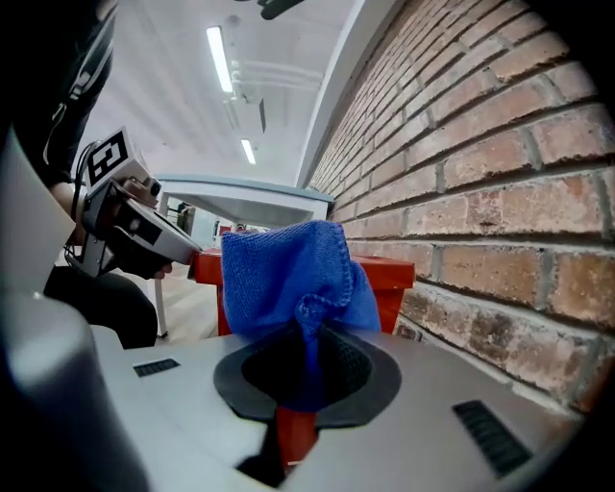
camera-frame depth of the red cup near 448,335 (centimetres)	no red cup in this image
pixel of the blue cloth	288,275
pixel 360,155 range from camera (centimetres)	39.9
